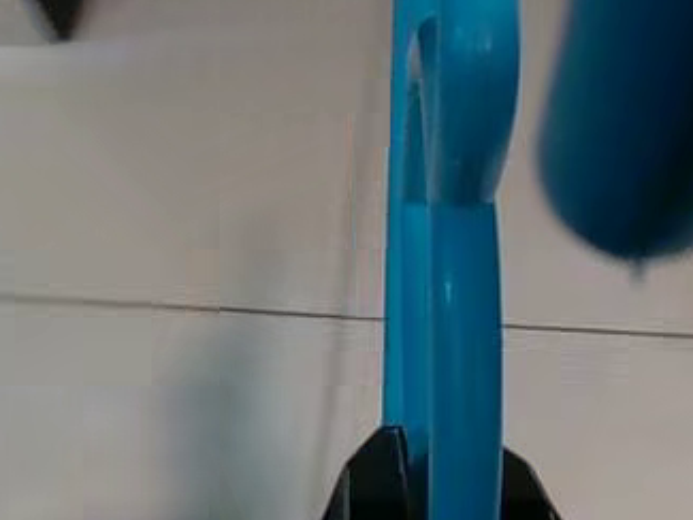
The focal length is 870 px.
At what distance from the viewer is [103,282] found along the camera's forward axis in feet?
3.047

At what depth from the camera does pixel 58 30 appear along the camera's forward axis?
1.109m

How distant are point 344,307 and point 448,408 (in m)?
0.828

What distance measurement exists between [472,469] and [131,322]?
0.870 m

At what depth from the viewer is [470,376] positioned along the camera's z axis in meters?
0.064

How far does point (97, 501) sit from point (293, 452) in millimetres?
193

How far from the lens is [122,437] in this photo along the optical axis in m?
0.837

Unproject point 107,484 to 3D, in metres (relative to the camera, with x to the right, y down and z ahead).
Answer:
(-0.230, 0.217, 0.815)

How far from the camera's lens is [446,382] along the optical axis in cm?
6.4

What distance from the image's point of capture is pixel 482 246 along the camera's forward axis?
0.065 meters

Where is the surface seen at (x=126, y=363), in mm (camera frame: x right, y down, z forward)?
(-224, 107, 877)

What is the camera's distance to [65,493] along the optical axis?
81.6 centimetres

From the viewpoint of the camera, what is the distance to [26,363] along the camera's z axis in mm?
886

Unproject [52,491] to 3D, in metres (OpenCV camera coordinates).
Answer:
(-0.285, 0.224, 0.818)

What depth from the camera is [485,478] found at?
0.065m
